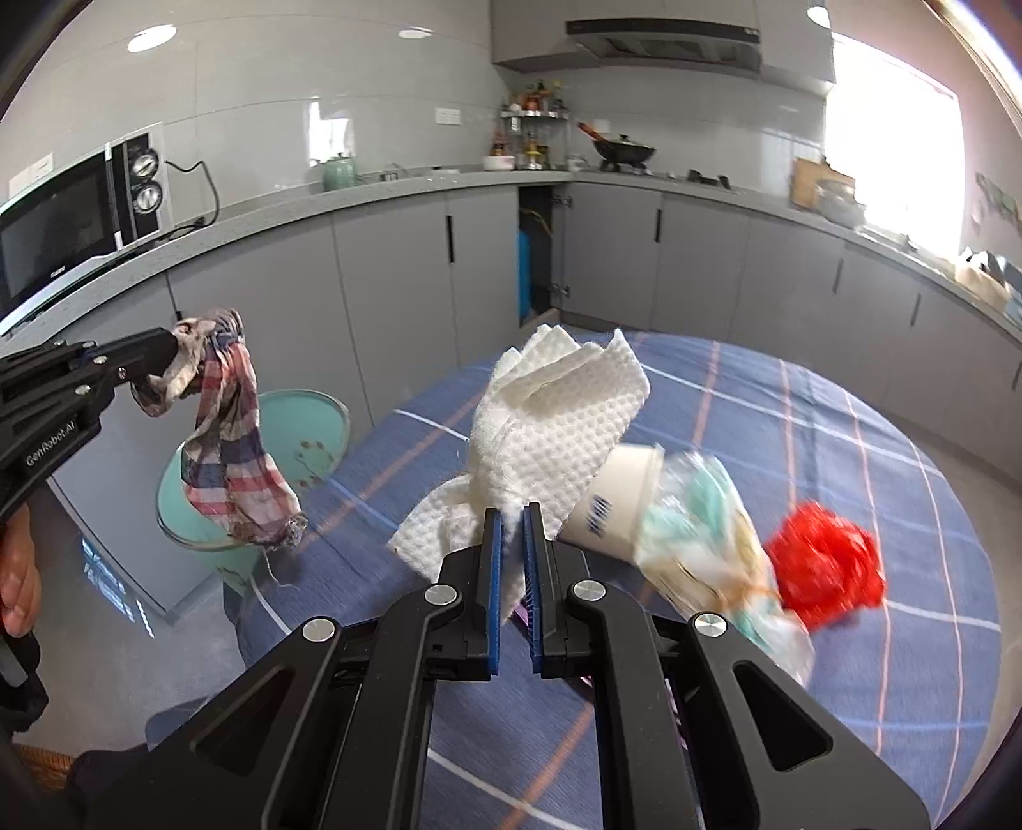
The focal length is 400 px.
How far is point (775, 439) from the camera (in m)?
0.292
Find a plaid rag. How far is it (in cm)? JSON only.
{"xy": [224, 446], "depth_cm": 16.4}
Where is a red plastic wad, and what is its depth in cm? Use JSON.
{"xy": [828, 562], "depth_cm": 14.3}
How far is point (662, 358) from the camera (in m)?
0.398
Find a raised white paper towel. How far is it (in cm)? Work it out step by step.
Position in the image: (550, 433)
Opposite edges: (472, 422), (584, 493)
Span in pixels = √((584 - 472)² + (493 - 422)²) = 133 px
True span ≈ 4.6 cm
Depth = focal length × true span / span in pixels = 400 × 4.6 / 133 = 13.8 cm
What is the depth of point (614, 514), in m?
0.181
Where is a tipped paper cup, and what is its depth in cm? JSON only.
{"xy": [617, 505], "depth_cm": 18.2}
